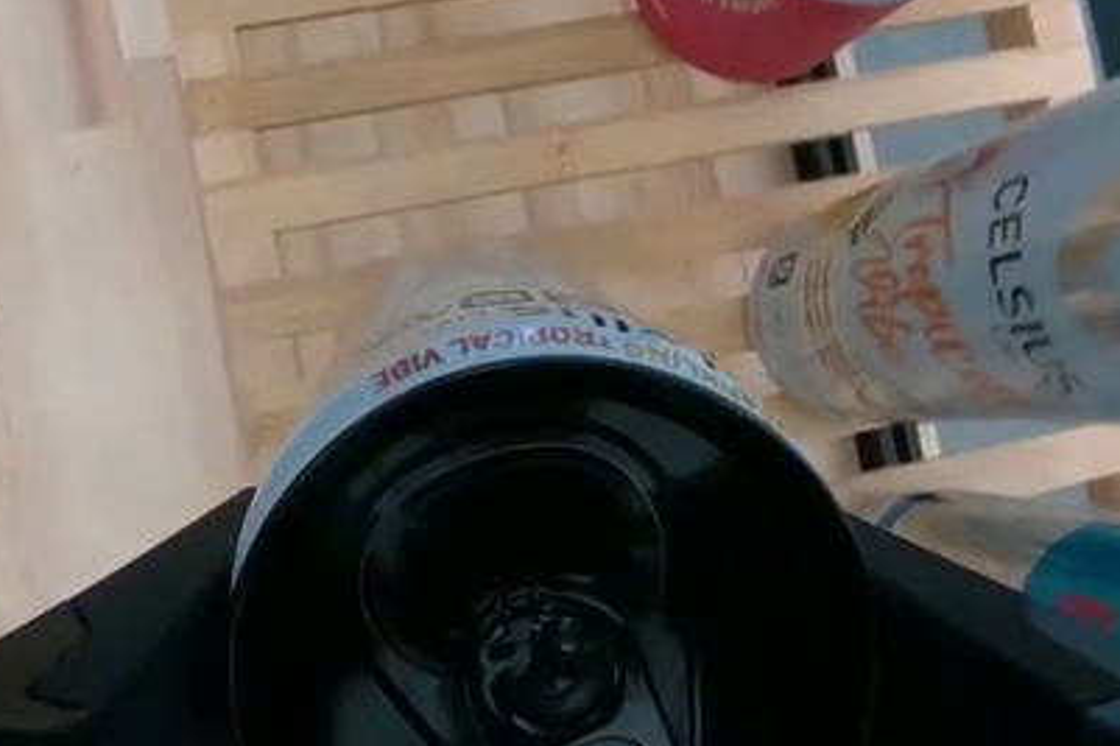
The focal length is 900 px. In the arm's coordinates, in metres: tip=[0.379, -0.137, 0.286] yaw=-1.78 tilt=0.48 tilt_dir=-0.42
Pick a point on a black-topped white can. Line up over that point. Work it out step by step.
Black-topped white can: at (548, 596)
Spot straight below the gripper: (529, 519)
Offset right in the picture ≈ -0.005 m, ignoring height (the point only appears right of the landing spot because of the viewpoint)
Offset up in the picture ≈ -0.005 m
Picture right, in the arm's axes = (cos(yaw), sin(yaw)) = (cos(-1.78), sin(-1.78)) = (-0.208, -0.978)
Picture up, in the arm's axes = (-sin(yaw), cos(yaw)) = (0.978, -0.208)
Move = offset right · picture right + offset up · picture up = -0.005 · (-0.208, -0.978) + (-0.005) · (0.978, -0.208) = (-0.004, 0.006) m
Target = tip + move = (0.379, -0.137) + (-0.004, 0.006) = (0.375, -0.131) m
Length of the move = √((-0.004)² + 0.006²) = 0.007 m
Lined up to begin with (within 0.02 m)? 0.007 < 0.02, so yes
